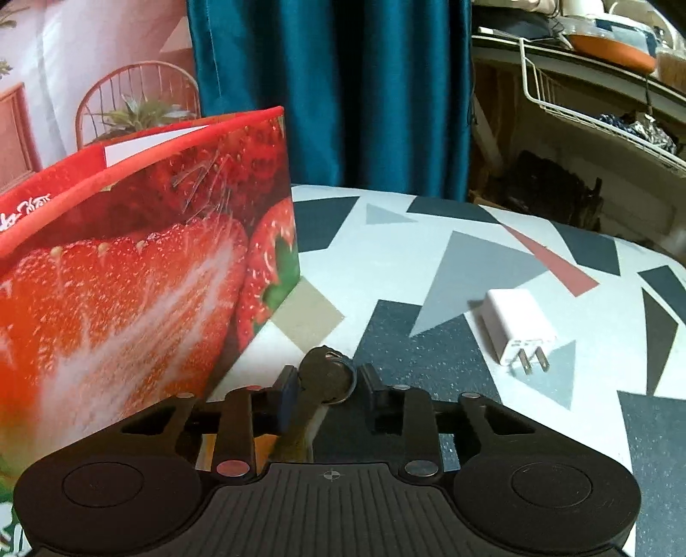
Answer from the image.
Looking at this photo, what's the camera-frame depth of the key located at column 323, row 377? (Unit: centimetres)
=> 17.6 cm.
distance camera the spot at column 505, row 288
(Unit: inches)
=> 9.4 in.
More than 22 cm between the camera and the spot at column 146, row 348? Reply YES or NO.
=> NO.
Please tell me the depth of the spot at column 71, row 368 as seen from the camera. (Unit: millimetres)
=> 85 mm.
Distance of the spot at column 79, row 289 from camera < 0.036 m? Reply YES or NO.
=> NO.
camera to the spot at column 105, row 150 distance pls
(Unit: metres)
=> 0.249 m.
